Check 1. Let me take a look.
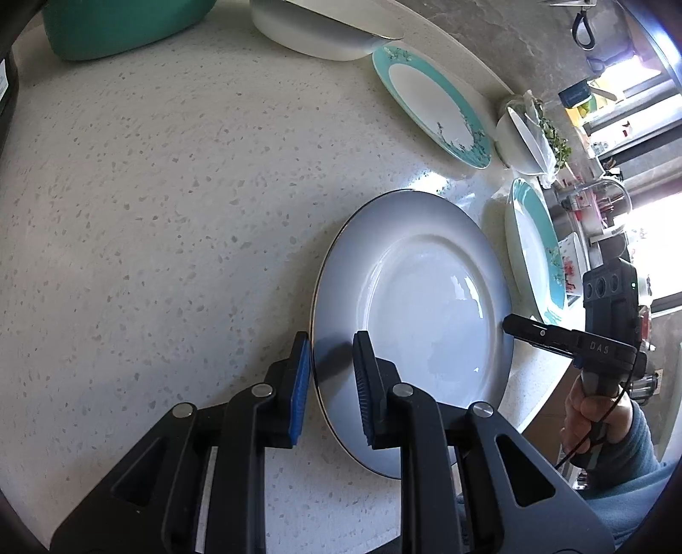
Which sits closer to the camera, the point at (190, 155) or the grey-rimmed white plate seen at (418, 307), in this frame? The point at (190, 155) sits closer.
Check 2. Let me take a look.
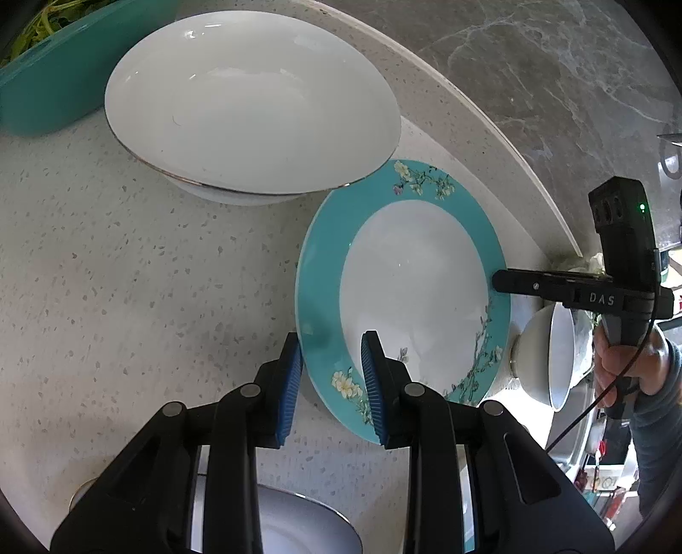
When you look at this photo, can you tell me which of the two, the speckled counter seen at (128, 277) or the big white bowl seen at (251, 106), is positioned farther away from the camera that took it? The big white bowl lies farther out.
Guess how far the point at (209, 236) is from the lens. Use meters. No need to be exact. About 0.13 m from the camera.
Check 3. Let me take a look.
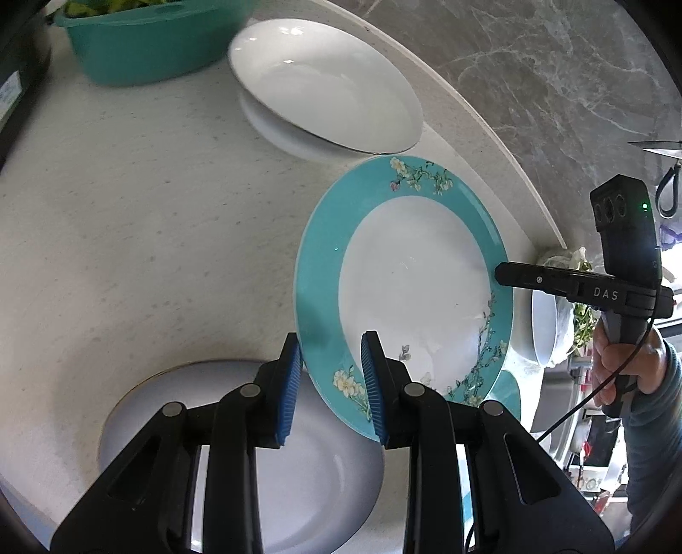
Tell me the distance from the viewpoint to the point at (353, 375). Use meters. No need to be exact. Roughly 0.14 m from the viewpoint.
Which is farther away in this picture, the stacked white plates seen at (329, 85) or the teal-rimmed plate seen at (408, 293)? The stacked white plates are more distant.
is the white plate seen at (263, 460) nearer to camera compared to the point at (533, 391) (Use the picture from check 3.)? yes
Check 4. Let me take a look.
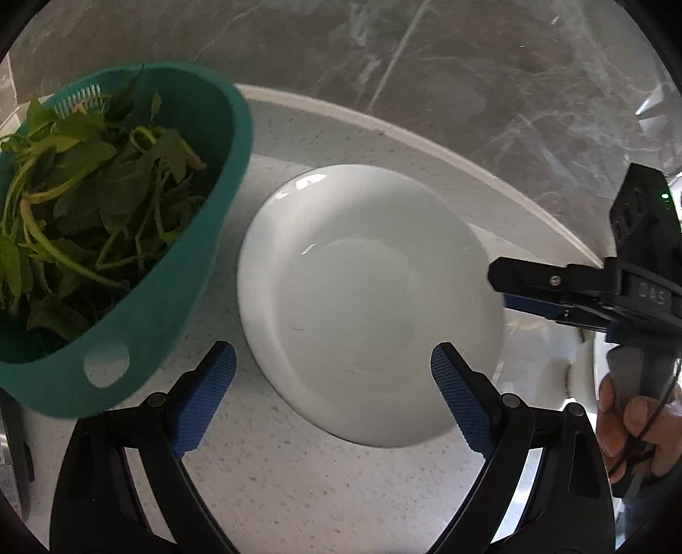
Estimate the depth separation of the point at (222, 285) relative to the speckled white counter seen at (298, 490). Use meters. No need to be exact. The gap is 0.05 m.
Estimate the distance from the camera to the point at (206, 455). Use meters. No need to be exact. 0.11 m.
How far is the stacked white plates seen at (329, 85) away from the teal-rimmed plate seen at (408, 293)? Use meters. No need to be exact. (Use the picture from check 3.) About 0.21 m, straight-line.
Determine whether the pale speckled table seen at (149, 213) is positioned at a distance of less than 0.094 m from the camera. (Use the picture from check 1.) no
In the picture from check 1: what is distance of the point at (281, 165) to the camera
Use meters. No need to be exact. Somewhere near 0.17 m.
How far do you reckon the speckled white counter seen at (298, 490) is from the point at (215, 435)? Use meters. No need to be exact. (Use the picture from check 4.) Straight line: 0.06 m.
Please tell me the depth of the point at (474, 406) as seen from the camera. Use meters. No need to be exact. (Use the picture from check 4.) Approximately 0.07 m.
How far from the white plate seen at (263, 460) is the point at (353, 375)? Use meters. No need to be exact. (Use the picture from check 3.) Straight line: 0.09 m.
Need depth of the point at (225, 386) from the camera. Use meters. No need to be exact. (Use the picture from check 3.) 0.14 m, roughly.
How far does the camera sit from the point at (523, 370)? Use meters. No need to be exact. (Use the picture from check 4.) It's about 0.22 m away.
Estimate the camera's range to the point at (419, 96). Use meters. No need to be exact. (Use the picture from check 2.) It's 0.22 m away.
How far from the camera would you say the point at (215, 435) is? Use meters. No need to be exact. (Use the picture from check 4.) Depth: 0.12 m.
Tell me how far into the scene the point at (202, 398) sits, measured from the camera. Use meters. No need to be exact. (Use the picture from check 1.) Depth: 0.11 m.
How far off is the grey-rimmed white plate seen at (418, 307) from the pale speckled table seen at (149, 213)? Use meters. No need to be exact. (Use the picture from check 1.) I get 0.19 m.
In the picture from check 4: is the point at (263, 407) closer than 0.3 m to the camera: yes
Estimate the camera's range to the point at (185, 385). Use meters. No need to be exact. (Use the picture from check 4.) Estimated at 0.07 m.
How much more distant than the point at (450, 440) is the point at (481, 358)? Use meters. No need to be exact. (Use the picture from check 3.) Something like 0.13 m.
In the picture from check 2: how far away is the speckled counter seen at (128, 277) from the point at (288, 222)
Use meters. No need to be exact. My estimate is 0.10 m.
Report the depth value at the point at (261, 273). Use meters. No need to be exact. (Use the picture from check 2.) 0.14 m, roughly.
